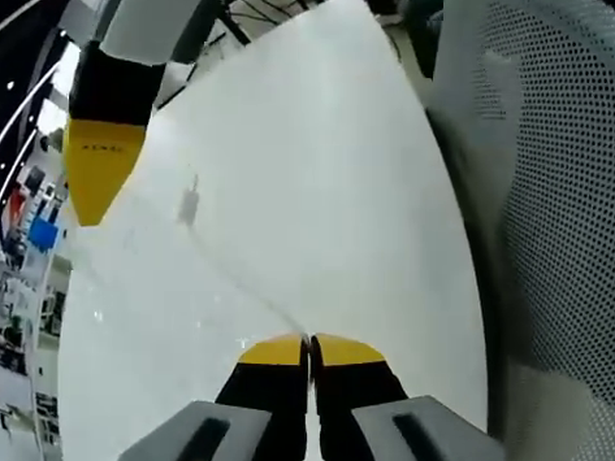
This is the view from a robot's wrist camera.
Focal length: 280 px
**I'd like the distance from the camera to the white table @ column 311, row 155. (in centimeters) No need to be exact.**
31 cm

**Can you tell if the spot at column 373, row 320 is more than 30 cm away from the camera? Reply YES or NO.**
NO

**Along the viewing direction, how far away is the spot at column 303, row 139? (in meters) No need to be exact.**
0.32 m

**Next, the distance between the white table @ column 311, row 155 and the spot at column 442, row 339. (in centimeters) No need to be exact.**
23 cm

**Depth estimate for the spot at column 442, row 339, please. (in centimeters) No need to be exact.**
17 cm

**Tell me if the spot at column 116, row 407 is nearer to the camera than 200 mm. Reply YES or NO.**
NO

